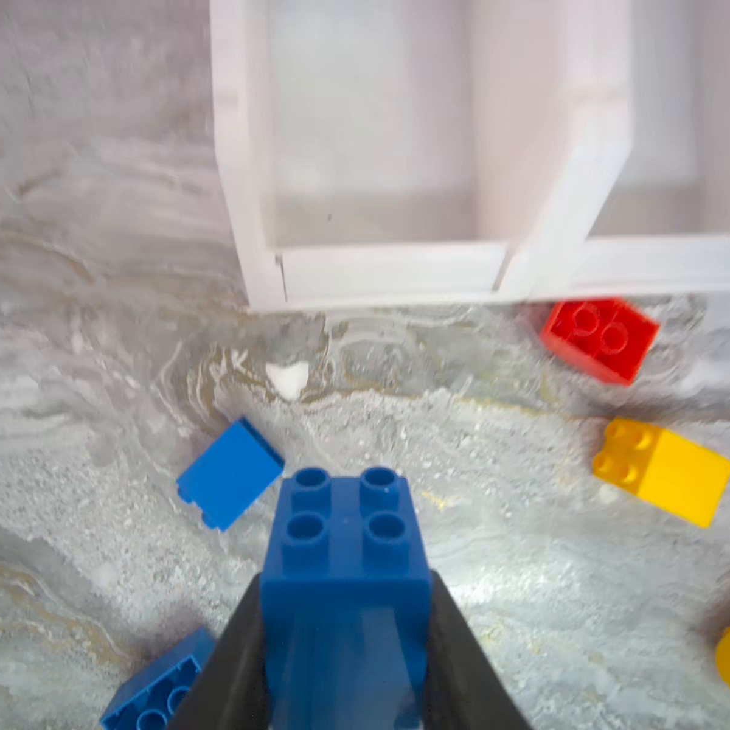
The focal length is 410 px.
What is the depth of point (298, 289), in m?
0.17
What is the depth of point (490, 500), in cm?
21.4
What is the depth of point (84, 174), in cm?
19.5
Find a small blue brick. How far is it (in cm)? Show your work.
Position in the image: (238, 467)
Endpoints: (199, 507), (265, 440)
Apparent size = √((265 - 199)² + (507 - 440)²) = 94 px
Actual size ≈ 4.1 cm
Depth = focal length · actual size / apparent size = 410 · 4.1 / 94 = 17.9 cm
